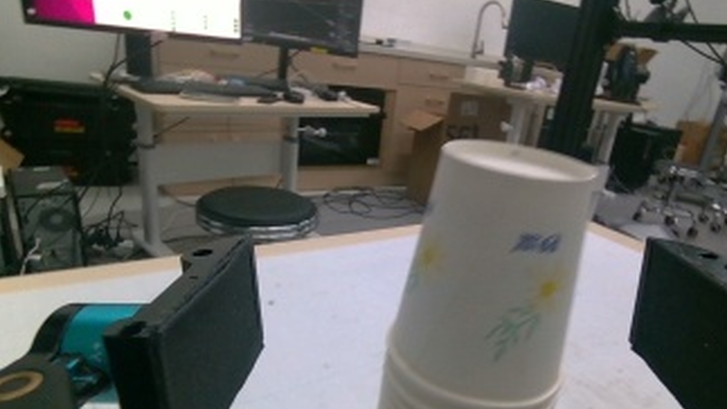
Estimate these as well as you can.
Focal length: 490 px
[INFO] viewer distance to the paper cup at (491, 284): 0.16 m.
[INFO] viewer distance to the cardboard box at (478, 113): 2.61 m.
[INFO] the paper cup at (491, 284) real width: 0.06 m.
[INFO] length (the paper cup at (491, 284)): 0.09 m.
